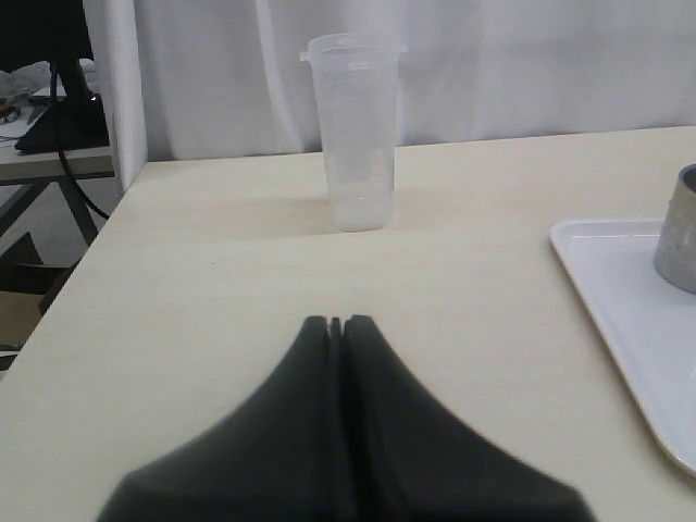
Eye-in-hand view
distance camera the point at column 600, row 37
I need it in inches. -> About 24.7 in from the camera.
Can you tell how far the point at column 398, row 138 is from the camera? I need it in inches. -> Somewhere near 27.2 in.
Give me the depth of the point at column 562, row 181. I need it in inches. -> Maybe 22.8 in.
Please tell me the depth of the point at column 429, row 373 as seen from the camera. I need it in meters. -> Looks like 0.358 m.
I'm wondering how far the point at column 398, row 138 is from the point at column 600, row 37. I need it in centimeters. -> Around 25.8 cm, point to point.
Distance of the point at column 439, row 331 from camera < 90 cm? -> Yes
